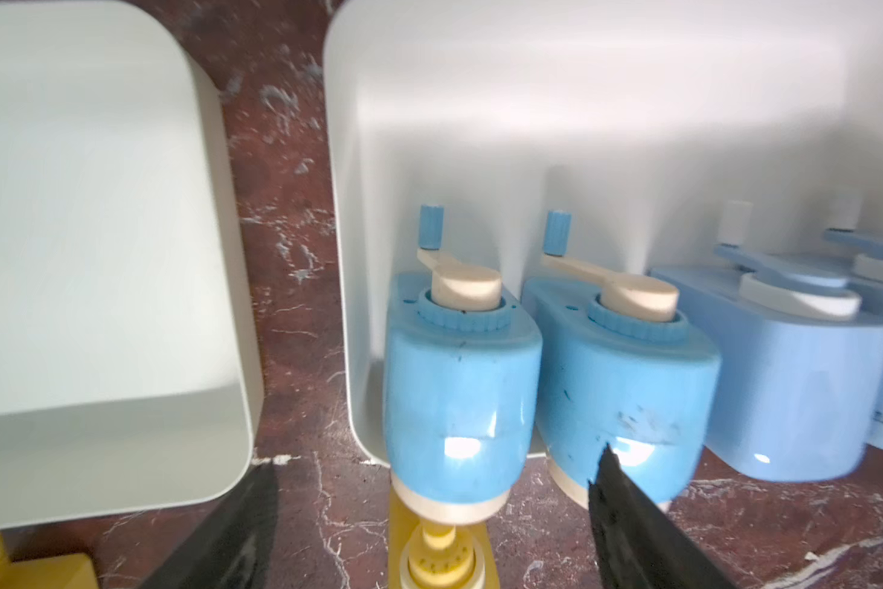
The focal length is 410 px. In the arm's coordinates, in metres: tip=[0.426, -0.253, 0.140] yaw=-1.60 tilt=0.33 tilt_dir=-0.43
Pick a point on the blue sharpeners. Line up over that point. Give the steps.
Blue sharpeners: pixel (458, 385)
Where the gripper would land: (418, 401)
Gap right in the image ≈ 0.012 m
Gap up in the image ≈ 0.005 m
Image right, in the arm's axes = (cos(yaw), sin(yaw)) = (cos(-1.60), sin(-1.60)) = (-0.029, -1.000)
Image up, in the arm's axes = (-sin(yaw), cos(yaw)) = (1.000, -0.029)
Move = gap right * image right + gap up * image up = 0.012 * (-0.029, -1.000) + 0.005 * (1.000, -0.029) = (0.005, -0.012) m
New position = tip + move = (0.426, -0.253) + (0.005, -0.012) = (0.431, -0.265) m
Length of the move = sqrt(0.005^2 + (-0.012)^2) = 0.013 m
Lined up to begin with (within 0.02 m)? 0.013 < 0.02, so yes
